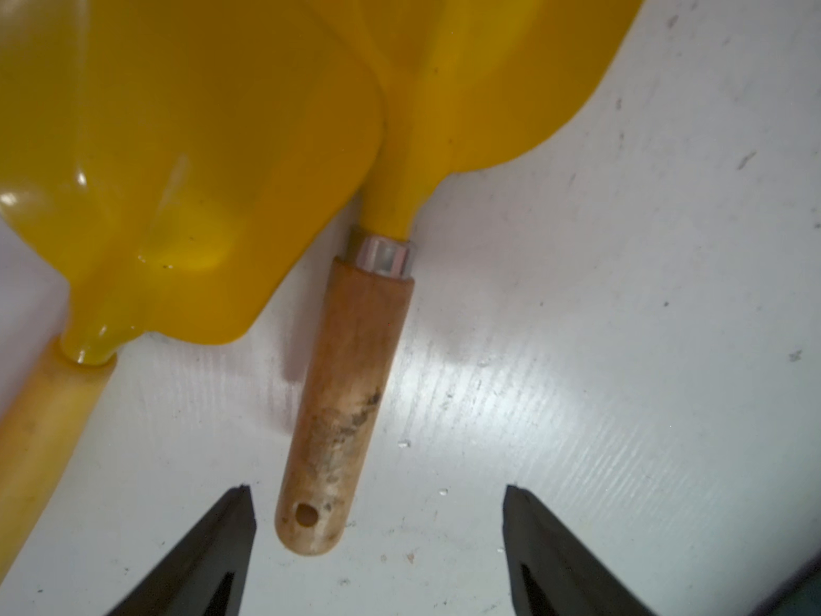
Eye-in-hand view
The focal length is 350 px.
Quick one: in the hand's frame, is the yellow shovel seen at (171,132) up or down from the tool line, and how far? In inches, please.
3.4 in up

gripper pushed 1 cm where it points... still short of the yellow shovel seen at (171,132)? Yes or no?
yes

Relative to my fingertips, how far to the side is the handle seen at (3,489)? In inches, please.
4.2 in to the left

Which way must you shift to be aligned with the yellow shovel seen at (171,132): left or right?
left

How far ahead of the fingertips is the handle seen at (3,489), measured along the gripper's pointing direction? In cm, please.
0.7 cm

